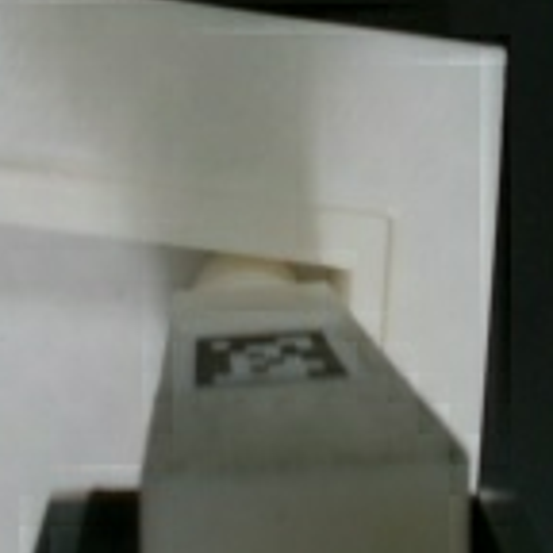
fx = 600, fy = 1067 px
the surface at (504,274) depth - 15 cm
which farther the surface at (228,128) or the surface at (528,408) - the surface at (528,408)
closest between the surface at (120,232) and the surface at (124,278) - the surface at (120,232)
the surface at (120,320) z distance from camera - 14 cm
